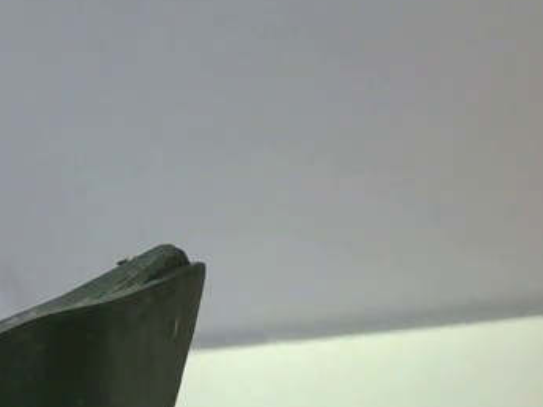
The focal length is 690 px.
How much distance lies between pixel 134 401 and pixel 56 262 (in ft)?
2.663

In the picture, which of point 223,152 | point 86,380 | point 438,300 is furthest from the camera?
point 438,300

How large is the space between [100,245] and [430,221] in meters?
0.395

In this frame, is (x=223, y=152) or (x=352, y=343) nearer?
(x=223, y=152)

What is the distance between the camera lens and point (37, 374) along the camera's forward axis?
0.092 m

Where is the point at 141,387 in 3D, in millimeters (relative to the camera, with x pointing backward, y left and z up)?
(-125, 22, -31)

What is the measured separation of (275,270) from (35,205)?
0.927 feet

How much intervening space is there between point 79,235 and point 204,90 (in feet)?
0.918

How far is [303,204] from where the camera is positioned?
28.96 inches

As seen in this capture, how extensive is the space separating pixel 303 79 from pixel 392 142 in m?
0.104

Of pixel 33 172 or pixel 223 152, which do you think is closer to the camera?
pixel 223 152

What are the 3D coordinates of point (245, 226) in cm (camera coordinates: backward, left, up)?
(-77.8, 2.5, -2.5)

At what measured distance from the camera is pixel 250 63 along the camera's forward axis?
2.111ft

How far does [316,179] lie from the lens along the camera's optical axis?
0.708 metres

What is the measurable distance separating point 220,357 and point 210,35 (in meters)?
0.430

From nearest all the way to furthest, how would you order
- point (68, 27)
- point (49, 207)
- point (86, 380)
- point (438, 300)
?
point (86, 380) < point (68, 27) < point (438, 300) < point (49, 207)

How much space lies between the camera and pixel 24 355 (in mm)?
94

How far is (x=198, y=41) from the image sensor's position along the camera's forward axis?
643 millimetres

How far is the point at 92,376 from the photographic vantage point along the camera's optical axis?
106mm

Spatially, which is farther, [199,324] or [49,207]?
[199,324]

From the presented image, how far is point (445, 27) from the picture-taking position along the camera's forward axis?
56.5 centimetres

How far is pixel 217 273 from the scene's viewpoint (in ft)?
2.748

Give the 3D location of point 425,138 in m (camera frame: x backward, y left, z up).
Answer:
(-0.641, -0.148, 0.063)
